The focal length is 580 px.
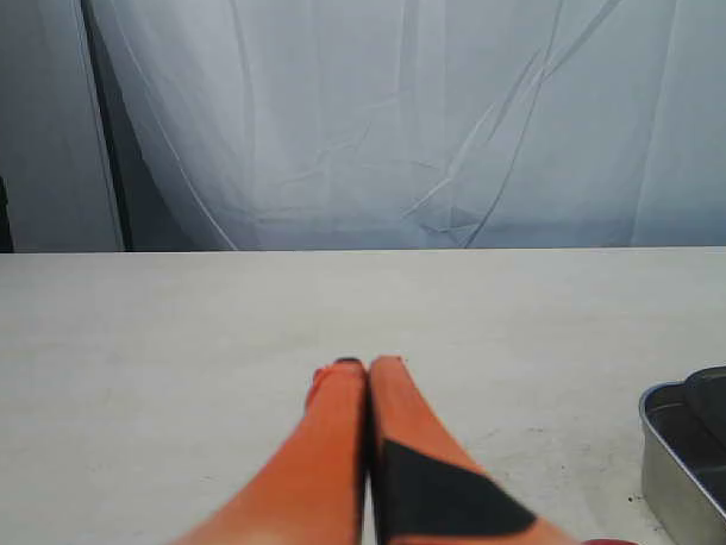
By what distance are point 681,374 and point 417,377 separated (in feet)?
0.698

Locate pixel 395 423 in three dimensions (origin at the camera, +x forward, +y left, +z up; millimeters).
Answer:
(90, -5, -23)

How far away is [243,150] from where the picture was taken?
0.683m

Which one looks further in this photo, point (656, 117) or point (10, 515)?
point (656, 117)

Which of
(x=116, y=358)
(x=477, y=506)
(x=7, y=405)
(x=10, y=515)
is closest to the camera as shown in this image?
(x=477, y=506)

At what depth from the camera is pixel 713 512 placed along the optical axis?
28.7 centimetres

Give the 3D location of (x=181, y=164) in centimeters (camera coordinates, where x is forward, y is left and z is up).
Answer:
(70.4, 21.9, 13.0)

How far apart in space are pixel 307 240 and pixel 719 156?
506mm

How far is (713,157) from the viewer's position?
705 millimetres

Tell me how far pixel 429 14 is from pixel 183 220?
0.390 meters

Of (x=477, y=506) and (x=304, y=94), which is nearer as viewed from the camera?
(x=477, y=506)

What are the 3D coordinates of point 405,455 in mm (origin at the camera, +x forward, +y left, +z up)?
(81, -6, -25)

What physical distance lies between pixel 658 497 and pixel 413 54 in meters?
0.492

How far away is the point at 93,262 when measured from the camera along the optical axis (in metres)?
0.659

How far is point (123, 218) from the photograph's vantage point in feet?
2.979

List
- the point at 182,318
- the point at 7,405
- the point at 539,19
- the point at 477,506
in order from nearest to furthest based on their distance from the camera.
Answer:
the point at 477,506, the point at 7,405, the point at 182,318, the point at 539,19

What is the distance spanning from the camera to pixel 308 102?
66.3 cm

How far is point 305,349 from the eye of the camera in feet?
1.666

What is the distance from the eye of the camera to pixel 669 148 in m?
0.699

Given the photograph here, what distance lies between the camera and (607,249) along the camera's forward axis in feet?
2.320

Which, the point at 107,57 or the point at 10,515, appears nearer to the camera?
the point at 10,515

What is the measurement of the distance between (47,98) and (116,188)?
0.502 ft

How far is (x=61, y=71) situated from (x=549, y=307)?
71.4 cm
